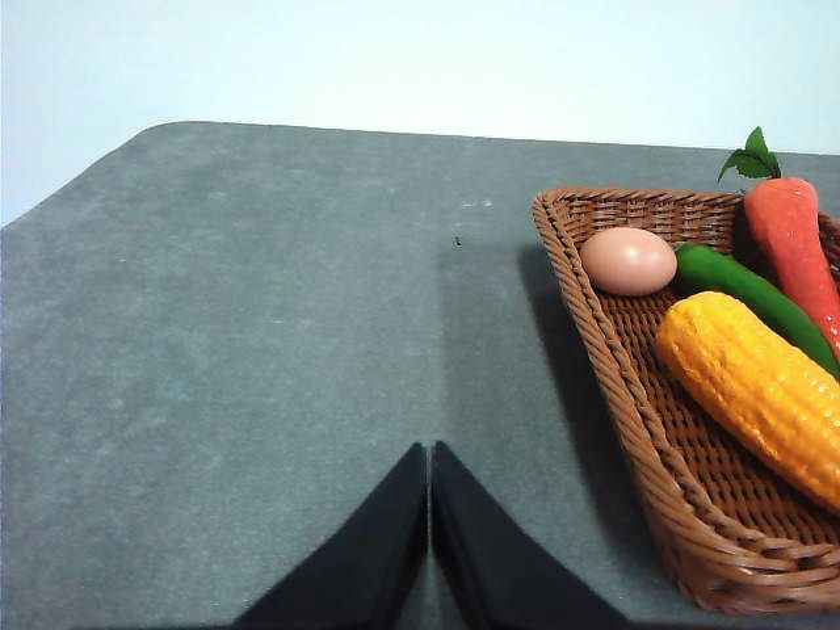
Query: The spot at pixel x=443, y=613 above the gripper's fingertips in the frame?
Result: No.
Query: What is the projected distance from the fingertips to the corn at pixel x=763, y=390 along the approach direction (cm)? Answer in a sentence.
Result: Along where the gripper points, the separation between its tips and the corn at pixel x=763, y=390 is 12.5 centimetres.
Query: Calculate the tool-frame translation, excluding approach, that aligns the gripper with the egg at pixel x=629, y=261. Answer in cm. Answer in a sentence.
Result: To line the gripper up with the egg at pixel x=629, y=261 in its own frame, it should move 12.5 centimetres right and 2.9 centimetres down.
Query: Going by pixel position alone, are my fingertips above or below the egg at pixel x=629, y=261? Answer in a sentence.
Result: The fingertips appear below the egg at pixel x=629, y=261 in the image.
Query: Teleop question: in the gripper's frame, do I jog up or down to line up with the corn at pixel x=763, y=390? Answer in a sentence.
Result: In the end effector's frame, the vertical direction toward the corn at pixel x=763, y=390 is down.
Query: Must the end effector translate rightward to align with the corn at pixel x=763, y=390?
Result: Yes
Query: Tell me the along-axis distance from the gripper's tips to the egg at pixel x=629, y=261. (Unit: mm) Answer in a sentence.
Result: The gripper's remaining advance to be level with the egg at pixel x=629, y=261 is 259 millimetres.
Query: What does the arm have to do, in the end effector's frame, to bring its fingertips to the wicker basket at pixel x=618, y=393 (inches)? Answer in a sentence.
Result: The TCP reaches the wicker basket at pixel x=618, y=393 after a tool-frame translation of 2.8 inches right, 1.5 inches down and 4.0 inches forward.
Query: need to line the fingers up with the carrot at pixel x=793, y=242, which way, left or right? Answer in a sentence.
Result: For alignment with the carrot at pixel x=793, y=242, the direction of travel is right.
